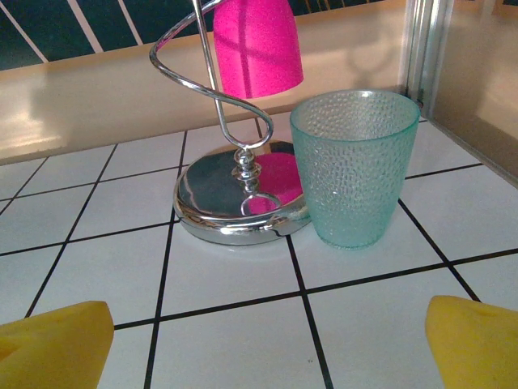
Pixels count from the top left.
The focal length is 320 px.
Distance between end-effector fingertips and the cup? Give it in inches.
4.9 inches.
